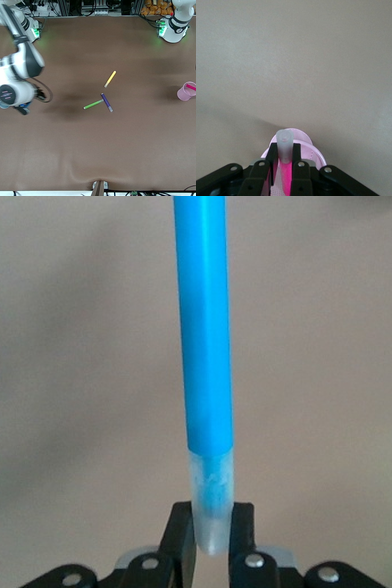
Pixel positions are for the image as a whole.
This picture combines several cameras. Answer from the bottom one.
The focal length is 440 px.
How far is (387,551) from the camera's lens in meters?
0.546

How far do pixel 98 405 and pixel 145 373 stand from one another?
4.3 cm

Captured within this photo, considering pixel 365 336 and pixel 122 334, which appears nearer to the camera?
pixel 122 334

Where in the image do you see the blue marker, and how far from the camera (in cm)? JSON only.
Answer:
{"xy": [202, 308], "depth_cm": 12.3}

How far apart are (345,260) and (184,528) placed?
0.905 ft

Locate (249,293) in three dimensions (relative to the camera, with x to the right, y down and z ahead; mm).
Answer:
(42, -77, 335)

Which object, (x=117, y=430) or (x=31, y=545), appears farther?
(x=31, y=545)

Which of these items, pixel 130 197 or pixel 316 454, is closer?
pixel 130 197

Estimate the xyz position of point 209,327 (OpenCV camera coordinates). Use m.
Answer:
(0.004, -0.019, 0.125)

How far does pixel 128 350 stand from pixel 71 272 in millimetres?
69

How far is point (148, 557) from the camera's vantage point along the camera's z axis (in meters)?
0.123

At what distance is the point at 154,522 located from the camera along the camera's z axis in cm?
42.2

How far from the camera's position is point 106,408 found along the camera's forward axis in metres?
0.353

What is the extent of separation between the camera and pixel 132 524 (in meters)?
0.416

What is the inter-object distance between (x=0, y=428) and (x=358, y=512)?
0.379 meters

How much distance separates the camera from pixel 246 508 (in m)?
0.155

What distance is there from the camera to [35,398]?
335 millimetres

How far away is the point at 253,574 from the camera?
0.372 ft
